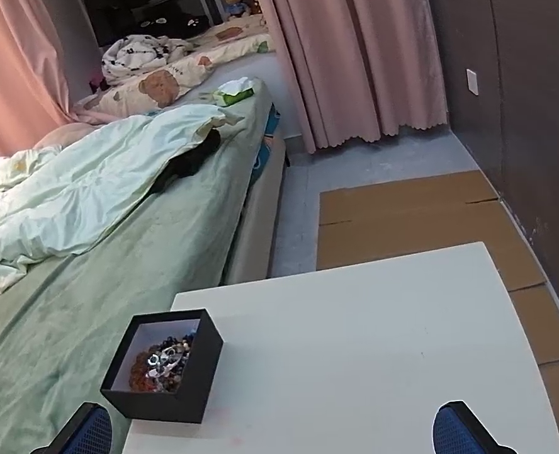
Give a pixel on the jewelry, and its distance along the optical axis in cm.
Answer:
[162,364], 39.9 cm

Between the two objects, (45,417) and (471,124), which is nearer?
(45,417)

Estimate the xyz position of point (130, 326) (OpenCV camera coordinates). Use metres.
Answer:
(-0.178, 0.114, 0.429)

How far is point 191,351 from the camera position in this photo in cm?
36.8

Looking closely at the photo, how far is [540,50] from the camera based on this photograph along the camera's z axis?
68.6 cm

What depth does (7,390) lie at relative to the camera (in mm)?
473

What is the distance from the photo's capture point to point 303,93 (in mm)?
1661

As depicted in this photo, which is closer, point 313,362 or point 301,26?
point 313,362

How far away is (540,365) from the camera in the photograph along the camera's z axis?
0.691m

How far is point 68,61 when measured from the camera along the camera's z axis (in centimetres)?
187.1

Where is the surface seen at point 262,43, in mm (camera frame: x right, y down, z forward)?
(-71, -861, 1669)

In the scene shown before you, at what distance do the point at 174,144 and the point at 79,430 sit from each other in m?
0.924

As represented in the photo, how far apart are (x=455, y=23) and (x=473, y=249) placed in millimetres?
1196

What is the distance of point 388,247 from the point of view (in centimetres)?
118.4

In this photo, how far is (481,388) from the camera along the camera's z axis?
297mm

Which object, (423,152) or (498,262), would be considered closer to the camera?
(498,262)

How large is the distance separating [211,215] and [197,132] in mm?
295

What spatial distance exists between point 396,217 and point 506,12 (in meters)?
0.780
